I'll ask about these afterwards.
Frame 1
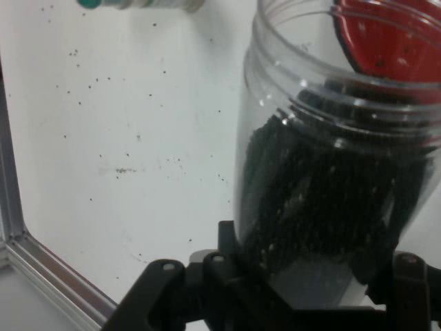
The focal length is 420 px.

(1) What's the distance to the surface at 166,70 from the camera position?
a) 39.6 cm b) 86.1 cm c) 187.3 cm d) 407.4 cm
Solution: a)
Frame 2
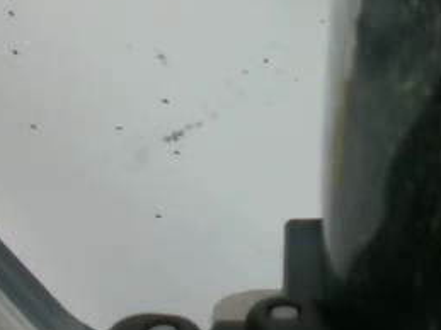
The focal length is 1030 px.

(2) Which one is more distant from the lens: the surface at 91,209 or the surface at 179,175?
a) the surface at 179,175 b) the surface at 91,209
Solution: b)
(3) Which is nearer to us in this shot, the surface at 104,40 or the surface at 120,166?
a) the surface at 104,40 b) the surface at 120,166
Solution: a)
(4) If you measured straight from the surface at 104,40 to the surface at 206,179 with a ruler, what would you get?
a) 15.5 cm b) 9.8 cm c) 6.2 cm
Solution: b)
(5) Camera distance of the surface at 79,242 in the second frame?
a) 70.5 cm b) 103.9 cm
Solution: a)
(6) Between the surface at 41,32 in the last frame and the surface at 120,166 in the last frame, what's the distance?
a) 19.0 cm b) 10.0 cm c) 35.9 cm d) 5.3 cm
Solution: b)
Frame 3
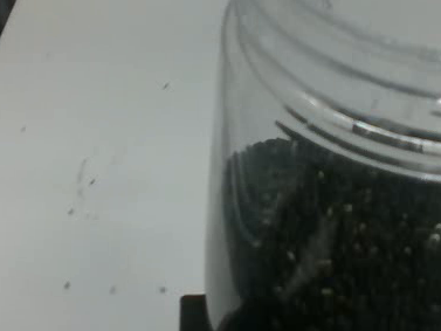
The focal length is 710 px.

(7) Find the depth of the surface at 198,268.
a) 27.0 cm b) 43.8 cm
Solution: b)
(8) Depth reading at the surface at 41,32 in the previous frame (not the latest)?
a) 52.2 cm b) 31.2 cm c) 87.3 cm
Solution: a)
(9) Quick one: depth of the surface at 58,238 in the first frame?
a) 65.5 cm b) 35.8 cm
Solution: a)
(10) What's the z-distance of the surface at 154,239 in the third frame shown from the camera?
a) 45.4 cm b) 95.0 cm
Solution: a)
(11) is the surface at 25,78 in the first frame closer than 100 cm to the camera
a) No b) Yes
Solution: b)
